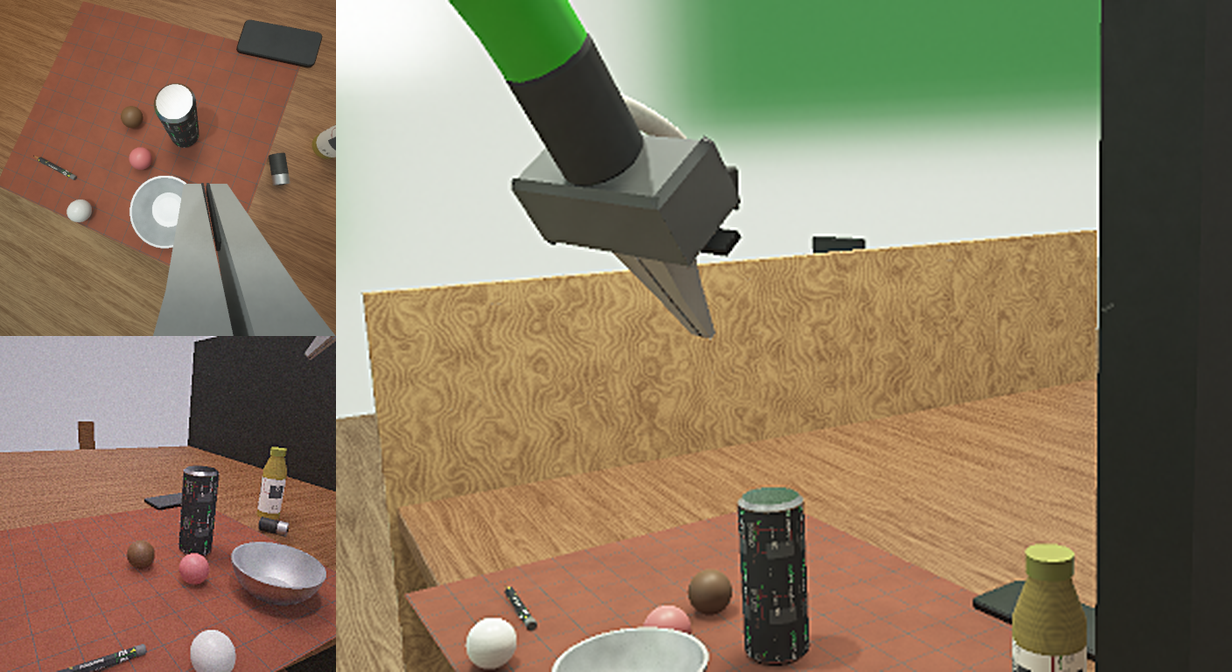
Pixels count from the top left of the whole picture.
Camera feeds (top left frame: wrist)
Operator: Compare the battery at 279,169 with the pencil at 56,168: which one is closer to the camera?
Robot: the battery
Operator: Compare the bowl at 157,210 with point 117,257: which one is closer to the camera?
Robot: the bowl at 157,210
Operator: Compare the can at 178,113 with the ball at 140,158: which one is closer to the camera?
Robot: the can
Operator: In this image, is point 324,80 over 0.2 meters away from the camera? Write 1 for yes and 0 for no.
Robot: 1
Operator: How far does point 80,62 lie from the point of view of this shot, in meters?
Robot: 0.445 meters
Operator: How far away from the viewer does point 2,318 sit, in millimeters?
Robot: 1130 millimeters
